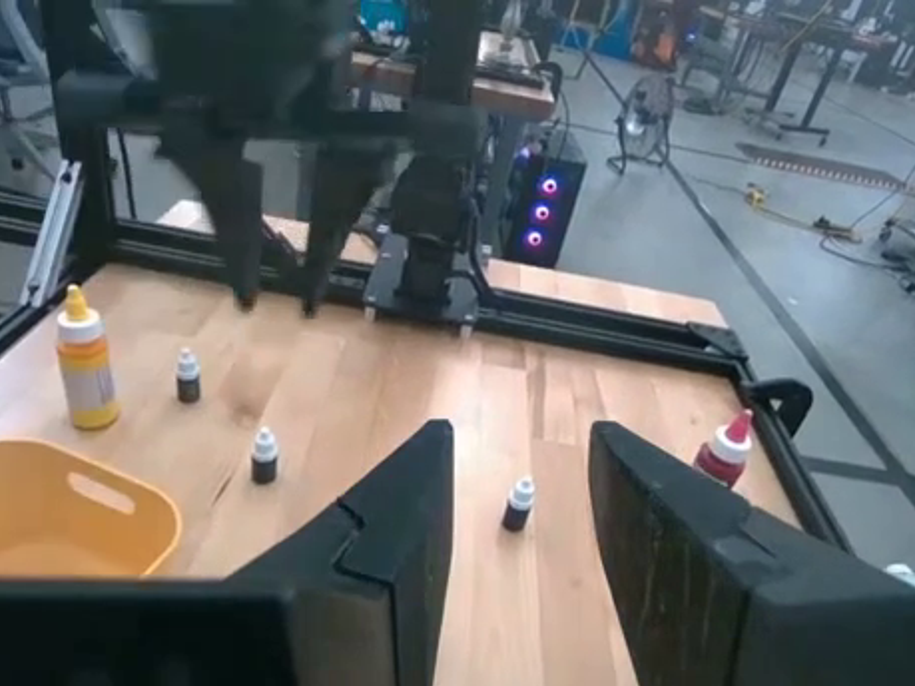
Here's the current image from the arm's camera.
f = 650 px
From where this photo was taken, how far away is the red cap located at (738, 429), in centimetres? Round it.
49
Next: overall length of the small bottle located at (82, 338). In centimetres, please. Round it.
11
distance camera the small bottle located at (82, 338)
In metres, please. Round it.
0.46
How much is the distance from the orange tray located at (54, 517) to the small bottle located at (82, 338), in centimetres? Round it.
13
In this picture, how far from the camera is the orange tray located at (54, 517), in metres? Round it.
0.40
